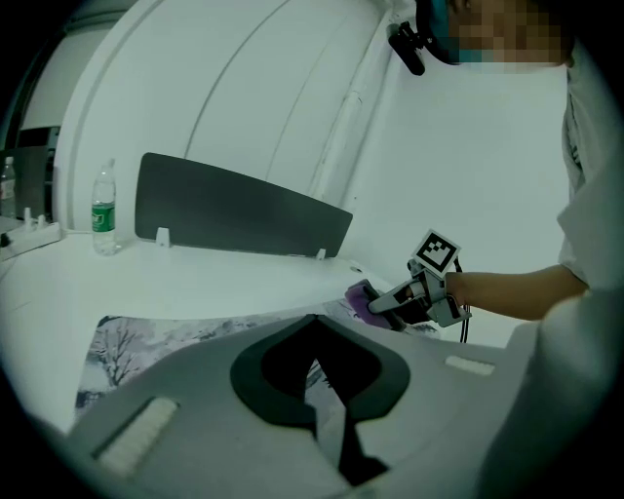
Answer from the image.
Q1. The surface at [222, 248] is how far from the camera?
A) 43.8 centimeters B) 95.4 centimeters C) 207.9 centimeters D) 453.1 centimeters
A1. A

Q2. At what distance from the camera does the cloth @ [360, 295] appear?
A) 27.6 centimeters B) 6.3 centimeters C) 13.2 centimeters D) 3.0 centimeters
A2. A

Q3. Distance of the surface at [446, 267] from the lens?
A) 59.7 centimeters B) 33.1 centimeters C) 107.7 centimeters D) 18.4 centimeters
A3. D

Q4. Measure the surface at [360, 196] to the cloth @ [360, 295], straight line.
A) 38.7 centimeters B) 60.7 centimeters
A4. B

Q5. Need the farther of the surface at [409, 245] and the surface at [423, 279] from the camera.
A) the surface at [409, 245] B) the surface at [423, 279]
A5. A

Q6. Work out how far the surface at [209, 171] is from the camera's viewpoint.
A) 32.3 centimeters B) 15.2 centimeters
A6. A

